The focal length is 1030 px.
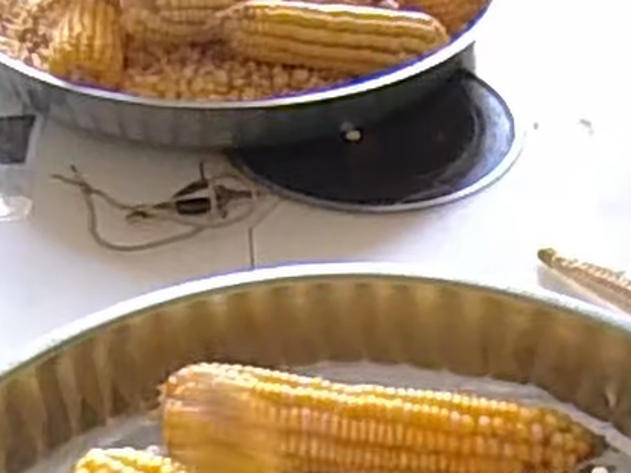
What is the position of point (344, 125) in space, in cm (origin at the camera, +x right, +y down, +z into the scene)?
(2.2, -8.4, 78.2)

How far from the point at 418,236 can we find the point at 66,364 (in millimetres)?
272

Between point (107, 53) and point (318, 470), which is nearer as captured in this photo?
point (318, 470)

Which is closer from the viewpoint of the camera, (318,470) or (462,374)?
(318,470)

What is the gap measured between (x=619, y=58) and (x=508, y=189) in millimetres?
228

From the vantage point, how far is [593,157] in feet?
2.52

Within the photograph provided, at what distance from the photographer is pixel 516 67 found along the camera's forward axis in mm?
883

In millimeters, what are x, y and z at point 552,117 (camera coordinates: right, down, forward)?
(183, -92, 805)

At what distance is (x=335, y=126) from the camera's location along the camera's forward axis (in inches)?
30.21

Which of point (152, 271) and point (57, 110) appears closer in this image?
point (152, 271)

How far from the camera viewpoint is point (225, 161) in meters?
0.74

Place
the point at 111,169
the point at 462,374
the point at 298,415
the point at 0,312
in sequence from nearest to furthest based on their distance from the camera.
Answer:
the point at 298,415 → the point at 462,374 → the point at 0,312 → the point at 111,169

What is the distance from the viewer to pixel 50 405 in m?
0.54

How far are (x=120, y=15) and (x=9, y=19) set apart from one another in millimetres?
176

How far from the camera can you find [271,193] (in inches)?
28.76

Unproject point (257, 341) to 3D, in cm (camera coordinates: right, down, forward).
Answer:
(-3.2, 5.8, 58.0)

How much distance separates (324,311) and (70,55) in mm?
304

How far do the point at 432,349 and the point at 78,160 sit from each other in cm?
31.0

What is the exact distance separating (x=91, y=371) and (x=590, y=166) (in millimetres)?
399

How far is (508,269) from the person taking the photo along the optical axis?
0.68 m

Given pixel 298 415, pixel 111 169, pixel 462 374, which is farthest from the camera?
pixel 111 169

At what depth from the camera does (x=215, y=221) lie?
70.6 centimetres

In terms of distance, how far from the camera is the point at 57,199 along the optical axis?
72.7cm
